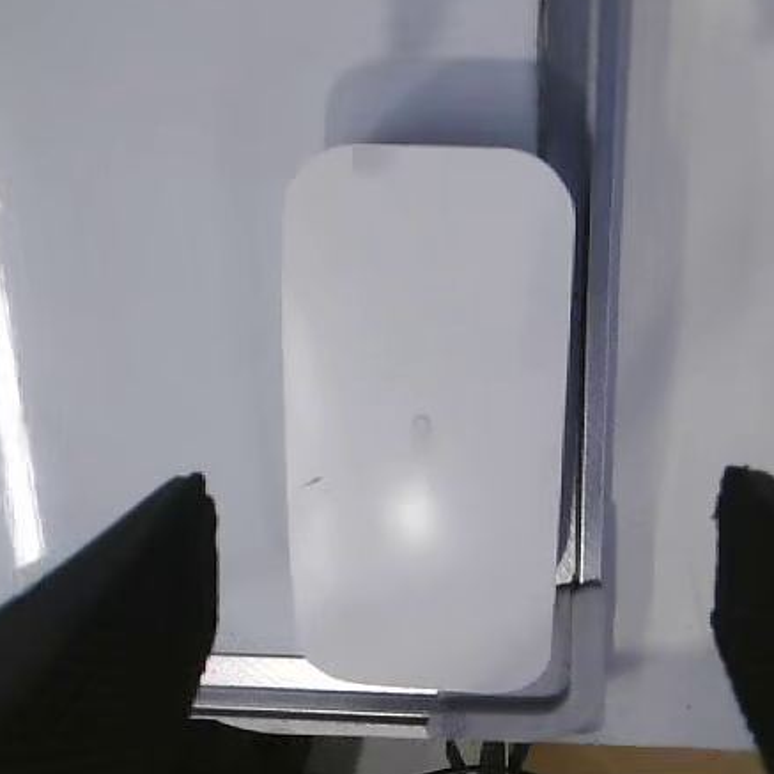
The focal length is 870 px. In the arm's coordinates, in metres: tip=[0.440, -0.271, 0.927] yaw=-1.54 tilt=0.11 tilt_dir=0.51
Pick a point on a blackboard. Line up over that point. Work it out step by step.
Blackboard: at (112, 305)
Where the gripper would land: (472, 356)
Error right in the image ≈ -0.096 m
Error up in the image ≈ -0.001 m
Image right, in the arm's axes = (cos(yaw), sin(yaw)) = (cos(-1.54), sin(-1.54)) = (0.031, -1.000)
Image up, in the arm's axes = (-sin(yaw), cos(yaw)) = (1.000, 0.031)
Move = error right × image right + error up × image up = -0.096 × (0.031, -1.000) + (-0.001) × (1.000, 0.031) = (-0.004, 0.096) m
Target = tip + move = (0.440, -0.271) + (-0.004, 0.096) = (0.436, -0.175) m
Length of the move = √((-0.004)² + 0.096²) = 0.096 m
Lined up to begin with (within 0.02 m)? 0.096 ≥ 0.02, so no
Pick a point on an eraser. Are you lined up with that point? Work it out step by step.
Eraser: at (427, 422)
Where the gripper would land: (472, 356)
Error right in the image ≈ -0.010 m
Error up in the image ≈ -0.015 m
Image right, in the arm's axes = (cos(yaw), sin(yaw)) = (cos(-1.54), sin(-1.54)) = (0.031, -1.000)
Image up, in the arm's axes = (-sin(yaw), cos(yaw)) = (1.000, 0.031)
Move = error right × image right + error up × image up = -0.010 × (0.031, -1.000) + (-0.015) × (1.000, 0.031) = (-0.015, 0.010) m
Target = tip + move = (0.440, -0.271) + (-0.015, 0.010) = (0.425, -0.261) m
Length of the move = √((-0.015)² + 0.010²) = 0.018 m
Lined up (within 0.02 m)? 0.018 < 0.02, so yes
